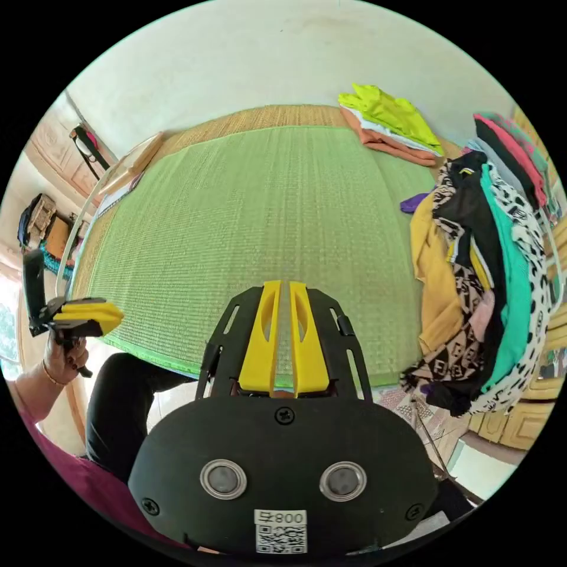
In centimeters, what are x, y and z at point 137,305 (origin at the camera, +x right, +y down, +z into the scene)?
(-32.4, 4.1, 27.6)

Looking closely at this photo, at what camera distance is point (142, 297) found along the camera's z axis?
0.280 meters

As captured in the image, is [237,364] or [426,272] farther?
[426,272]

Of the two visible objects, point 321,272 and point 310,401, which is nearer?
point 310,401

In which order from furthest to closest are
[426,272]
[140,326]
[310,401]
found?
[140,326]
[426,272]
[310,401]

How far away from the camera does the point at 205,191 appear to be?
33.9 centimetres

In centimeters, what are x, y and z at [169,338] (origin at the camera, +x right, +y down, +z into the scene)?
(-21.0, 9.3, 24.9)

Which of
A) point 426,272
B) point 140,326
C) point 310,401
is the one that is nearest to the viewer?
point 310,401

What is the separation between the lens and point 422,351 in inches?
7.77

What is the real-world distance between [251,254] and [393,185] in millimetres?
357

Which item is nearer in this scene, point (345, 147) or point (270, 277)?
point (270, 277)

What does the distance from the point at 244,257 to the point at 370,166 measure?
0.372 m

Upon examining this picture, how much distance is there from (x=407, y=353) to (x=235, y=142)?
2.255 ft

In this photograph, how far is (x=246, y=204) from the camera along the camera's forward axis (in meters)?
0.312

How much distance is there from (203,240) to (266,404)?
32.4 centimetres

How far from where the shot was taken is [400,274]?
9.40 inches

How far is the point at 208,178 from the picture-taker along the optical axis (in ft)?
1.156

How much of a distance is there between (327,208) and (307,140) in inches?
10.85

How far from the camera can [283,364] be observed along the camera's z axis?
0.222 metres

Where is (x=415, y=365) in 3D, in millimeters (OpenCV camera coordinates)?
(205, 122, 191)

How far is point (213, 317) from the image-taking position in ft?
0.829

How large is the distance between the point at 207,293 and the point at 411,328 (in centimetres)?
34.5

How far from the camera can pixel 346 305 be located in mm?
237
